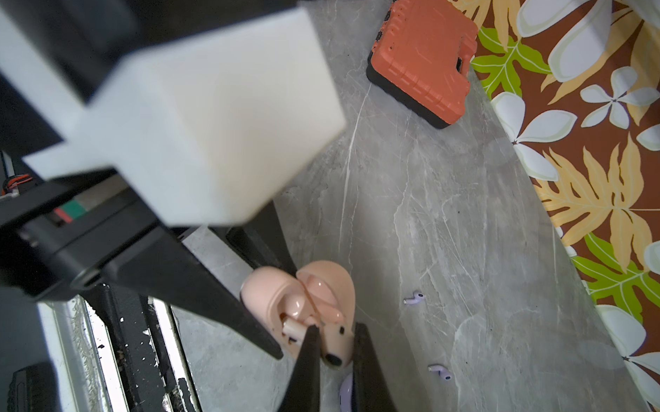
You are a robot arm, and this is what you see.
quick q: the spot at (569,352) under 20 centimeters from the cam? -> no
What's the camera's distance to the pink earbud near (337,345), in centimetres? -> 8.9 centimeters
How far are the pink earbud near (337,345) and the spot at (569,352) from each other, in centimetres? -> 60.9 centimeters
Guess how far the spot at (583,43) is from the lens. In centimetres, please. -> 44.2 centimeters
How distant is the spot at (521,341) from the spot at (583,43), in centimetres? -> 52.5 centimeters
Measure the straight-line distance from the spot at (108,335) to the spot at (127,400). In centimetres, please. -> 5.8 centimeters
